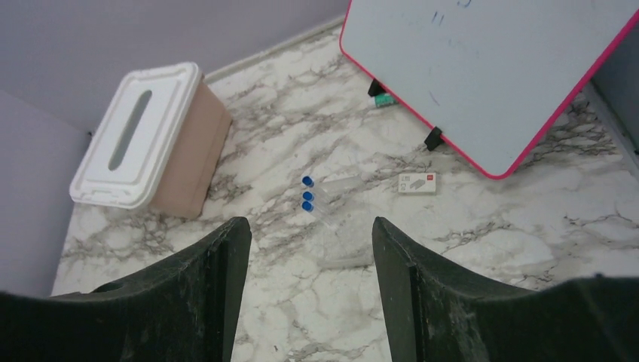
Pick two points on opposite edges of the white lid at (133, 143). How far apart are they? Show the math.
Physical size ≈ 28.3 cm
Endpoints: (104, 204), (171, 66)
Size in pixels = √((171 - 104)² + (204 - 66)²) = 153 px
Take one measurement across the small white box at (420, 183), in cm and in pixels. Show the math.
Physical size ≈ 5.3 cm
Endpoints: (398, 183), (435, 183)
Size in pixels = 435 - 398 = 37 px
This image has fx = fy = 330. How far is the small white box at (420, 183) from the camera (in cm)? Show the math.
Depth = focal length · physical size / size in pixels = 330 · 5.3 / 37 = 47.3 cm
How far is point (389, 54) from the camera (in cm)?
54.8
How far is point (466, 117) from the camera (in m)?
0.448
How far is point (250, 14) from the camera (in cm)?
70.9
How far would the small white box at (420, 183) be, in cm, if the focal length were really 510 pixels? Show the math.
Depth = focal length · physical size / size in pixels = 510 · 5.3 / 37 = 73.1 cm
